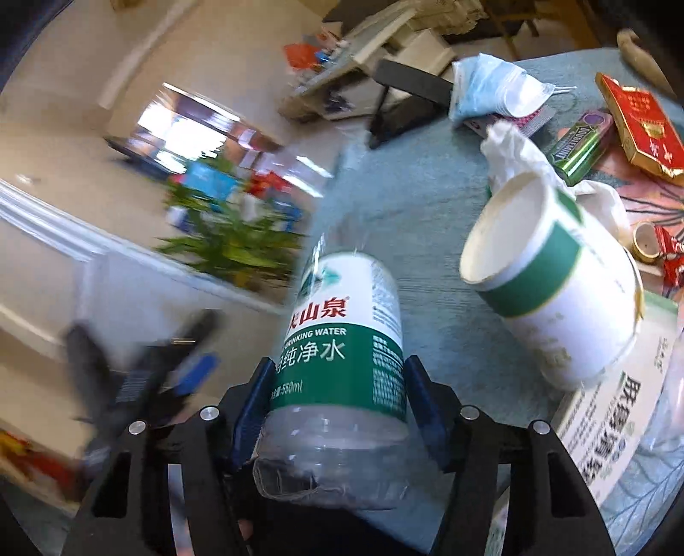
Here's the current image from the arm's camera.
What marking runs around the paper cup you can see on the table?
It has a wide green band with a thin gold-coloured edge.
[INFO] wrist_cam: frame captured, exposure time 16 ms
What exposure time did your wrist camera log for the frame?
The log gives an exposure time of 16 ms.
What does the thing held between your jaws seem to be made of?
Clear plastic
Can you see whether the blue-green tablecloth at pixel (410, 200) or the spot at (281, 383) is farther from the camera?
the blue-green tablecloth at pixel (410, 200)
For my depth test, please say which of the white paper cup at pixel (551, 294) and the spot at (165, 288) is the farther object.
the spot at (165, 288)
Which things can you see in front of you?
I can see a water bottle, a paper cup, a face mask, crumpled tissue, a red packet, a green packet and a blurry green plant.
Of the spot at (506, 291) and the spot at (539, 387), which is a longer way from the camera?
the spot at (539, 387)
